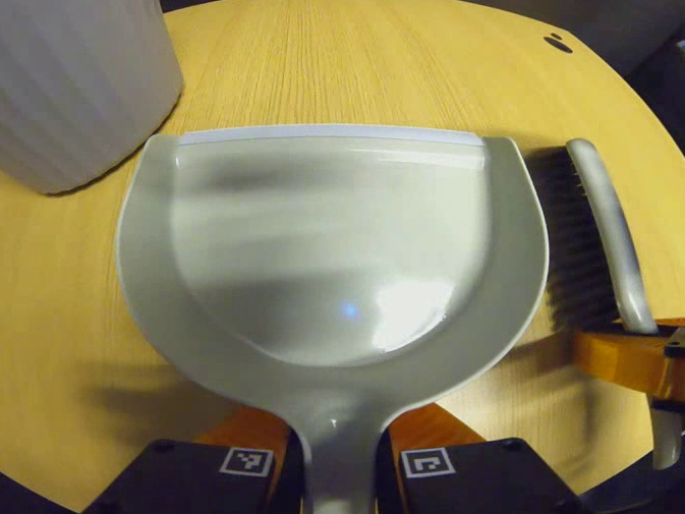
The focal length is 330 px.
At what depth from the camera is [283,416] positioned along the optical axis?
98 millimetres

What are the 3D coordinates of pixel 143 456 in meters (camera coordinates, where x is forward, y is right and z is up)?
(0.060, -0.054, -0.061)

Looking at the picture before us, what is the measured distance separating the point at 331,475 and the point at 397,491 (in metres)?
0.03

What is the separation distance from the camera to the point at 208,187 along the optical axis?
0.14 metres

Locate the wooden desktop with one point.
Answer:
[23, 320]

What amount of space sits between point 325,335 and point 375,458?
0.203ft

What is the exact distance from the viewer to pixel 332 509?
77mm

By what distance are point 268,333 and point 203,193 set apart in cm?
7.8

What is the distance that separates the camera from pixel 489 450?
68 mm

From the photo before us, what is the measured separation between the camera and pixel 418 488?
0.06 m

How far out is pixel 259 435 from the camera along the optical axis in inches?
3.44

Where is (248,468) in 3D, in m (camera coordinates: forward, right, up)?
(0.063, -0.023, -0.061)

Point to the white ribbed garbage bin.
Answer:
(54, 64)

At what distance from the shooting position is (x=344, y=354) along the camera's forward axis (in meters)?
0.13

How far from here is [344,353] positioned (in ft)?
0.44

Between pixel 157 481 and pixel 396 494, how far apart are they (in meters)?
0.06
